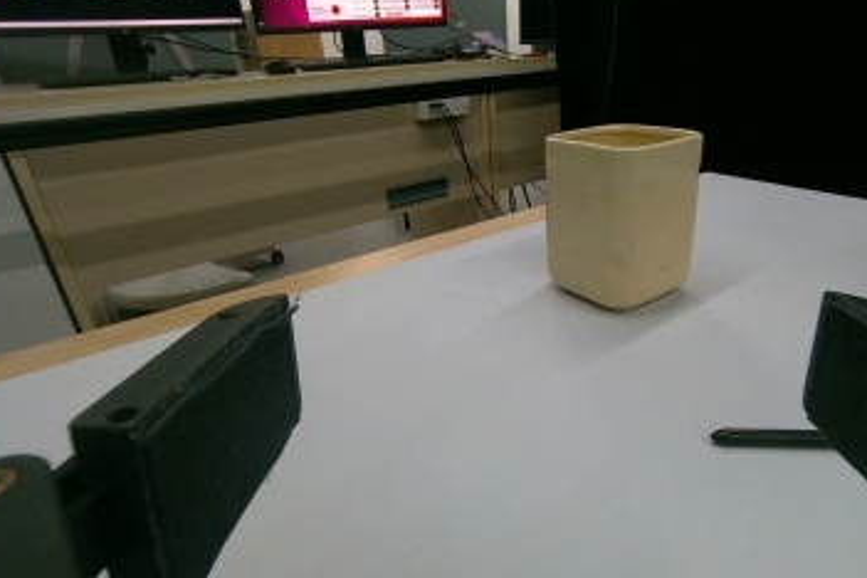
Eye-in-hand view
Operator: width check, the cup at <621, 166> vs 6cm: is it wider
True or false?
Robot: True.
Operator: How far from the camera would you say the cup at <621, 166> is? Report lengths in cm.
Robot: 31.1
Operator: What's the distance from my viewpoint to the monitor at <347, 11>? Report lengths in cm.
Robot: 163.4
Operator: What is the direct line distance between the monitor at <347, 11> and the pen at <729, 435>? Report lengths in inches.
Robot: 68.9
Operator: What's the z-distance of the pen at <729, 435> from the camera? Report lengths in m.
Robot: 0.235
